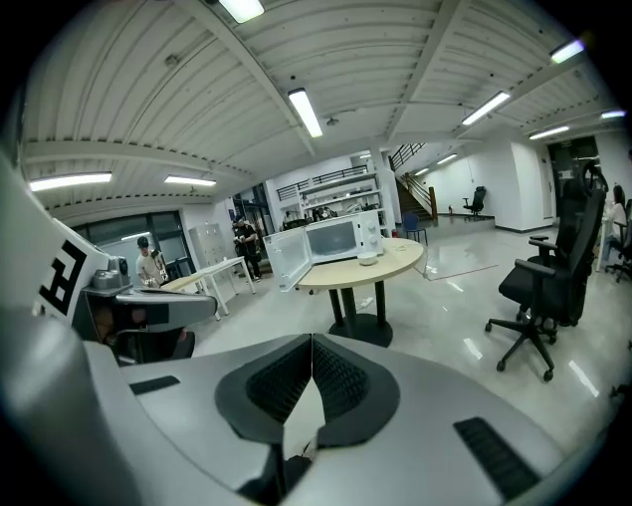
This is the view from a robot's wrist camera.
viewer distance to the point at [293, 325]	5.2 ft.
the point at [229, 147] depth	7.7 ft.
the point at [194, 198] distance from viewpoint	12.3 ft.
the point at [344, 127] camera distance	8.8 ft.
the point at [190, 270] depth (from camera)	12.2 ft.
